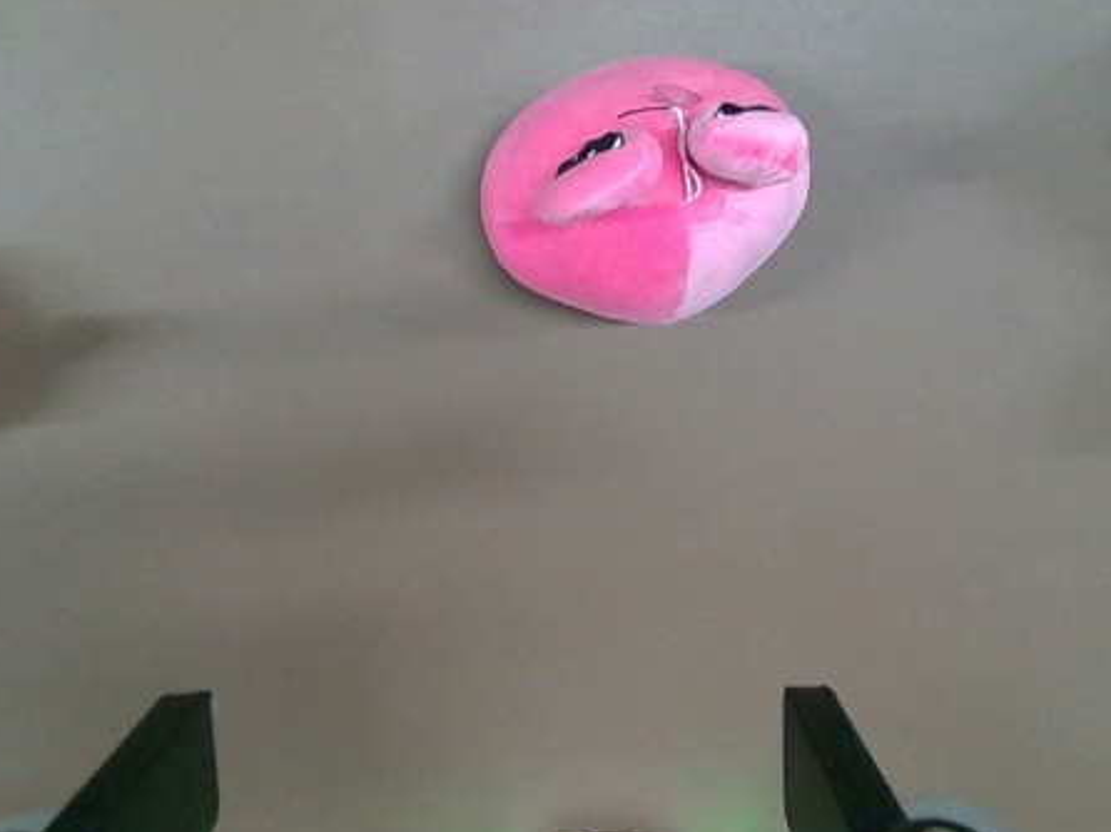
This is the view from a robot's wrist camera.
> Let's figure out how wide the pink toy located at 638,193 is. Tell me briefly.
Approximately 18.1 cm.
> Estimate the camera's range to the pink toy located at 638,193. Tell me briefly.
46.0 cm.
